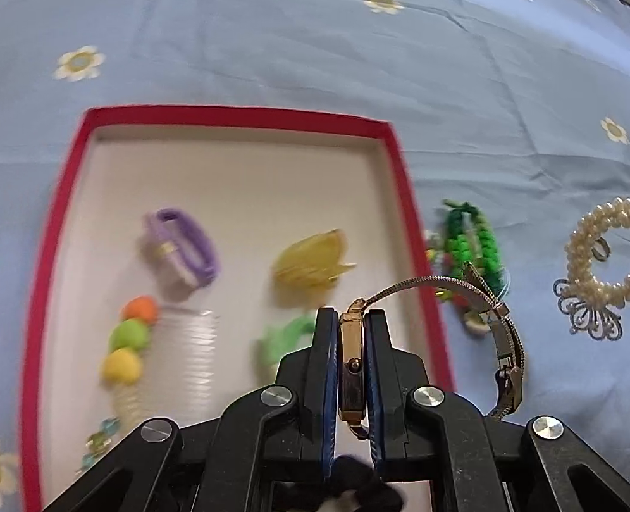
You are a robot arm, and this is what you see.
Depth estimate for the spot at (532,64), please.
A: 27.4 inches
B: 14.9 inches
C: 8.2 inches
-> B
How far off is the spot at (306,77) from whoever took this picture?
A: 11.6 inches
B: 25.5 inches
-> A
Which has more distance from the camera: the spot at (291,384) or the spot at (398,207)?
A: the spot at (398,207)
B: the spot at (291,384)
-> A
